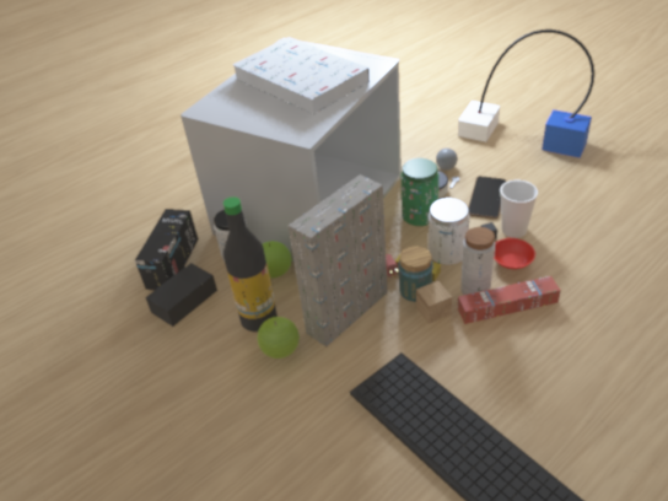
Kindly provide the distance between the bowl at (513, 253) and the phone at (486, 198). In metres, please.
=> 0.20
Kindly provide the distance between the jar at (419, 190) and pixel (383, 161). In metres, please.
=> 0.24
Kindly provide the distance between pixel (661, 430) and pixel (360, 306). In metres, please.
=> 0.59
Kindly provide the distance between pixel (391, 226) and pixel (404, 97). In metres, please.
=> 0.60
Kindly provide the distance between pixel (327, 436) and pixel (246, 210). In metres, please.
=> 0.54
